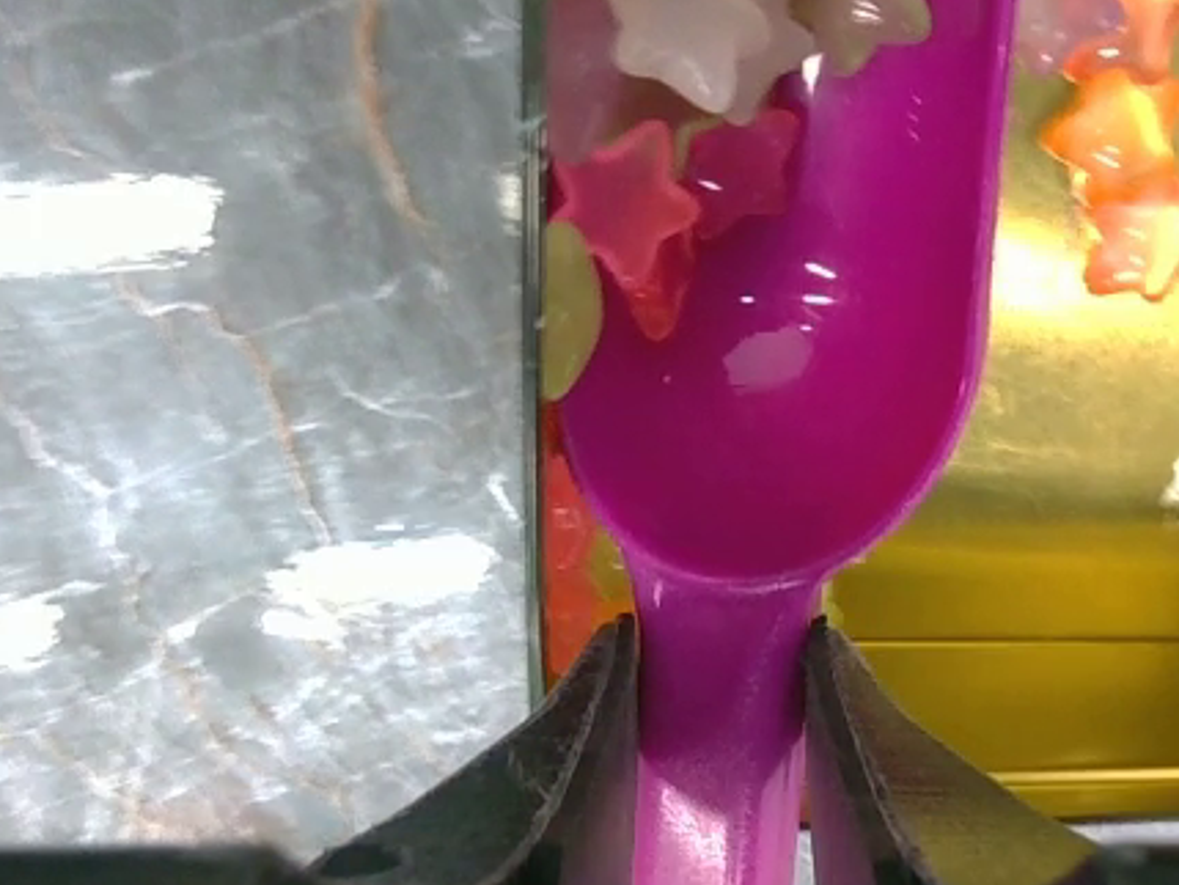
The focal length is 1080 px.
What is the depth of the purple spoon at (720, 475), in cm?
12.7
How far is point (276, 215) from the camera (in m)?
0.16
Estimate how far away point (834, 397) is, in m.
0.13
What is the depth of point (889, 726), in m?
0.10
